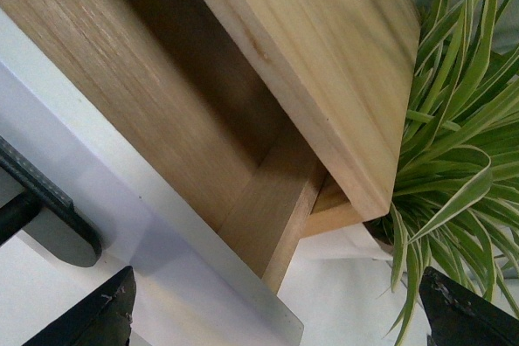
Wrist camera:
Question: Would the hand remain short of the green plant @ [457, 197] following a 3.8 cm forward move along its axis?
Options: No | Yes
Answer: Yes

Question: From the jaws, how far left or right is the green plant @ [457, 197]?
Options: left by 10.0 cm | right by 10.0 cm
Answer: right by 10.0 cm

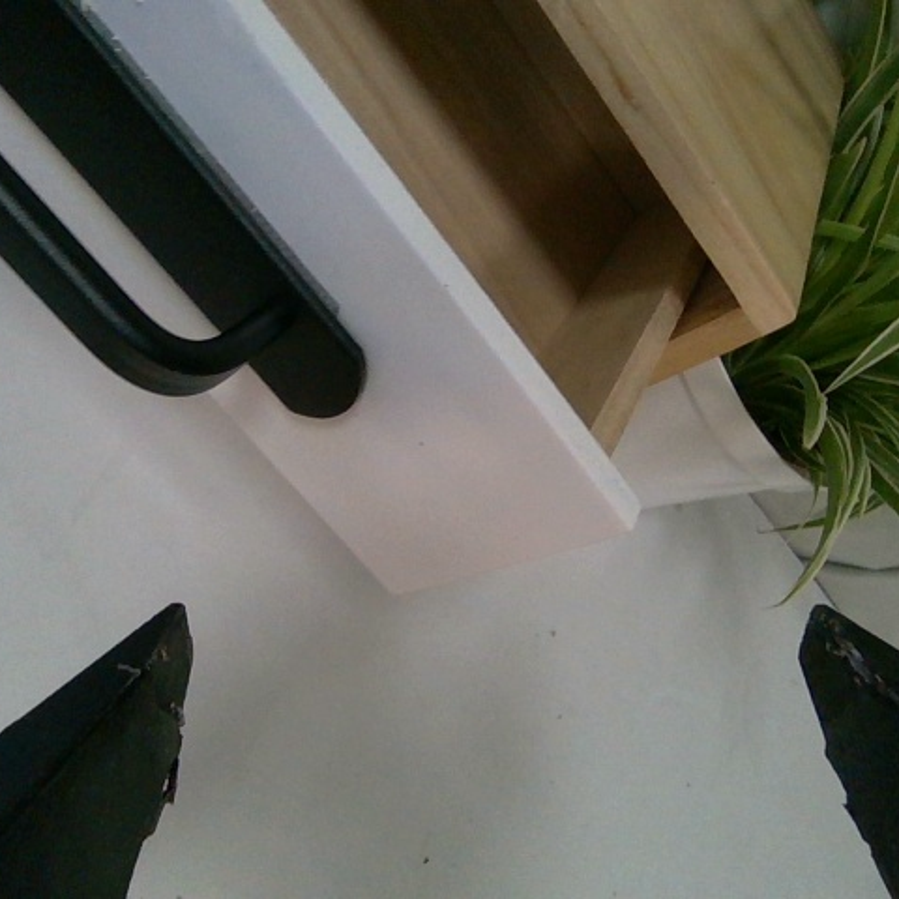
Question: Would the hand remain short of the green plant @ [884, 392] following a 10 cm forward move along its axis?
Options: Yes | No
Answer: Yes

Question: From the jaws, how far left or right is the green plant @ [884, 392]?
Options: left by 21.2 cm | right by 21.2 cm
Answer: right by 21.2 cm

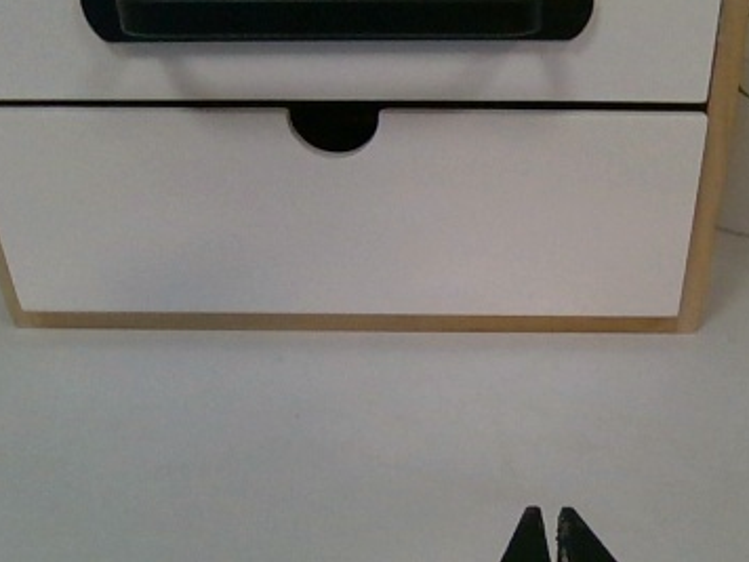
Question: Would the hand remain short of the drawer @ [480, 211] following a 50 cm forward move along its axis?
Options: Yes | No
Answer: No

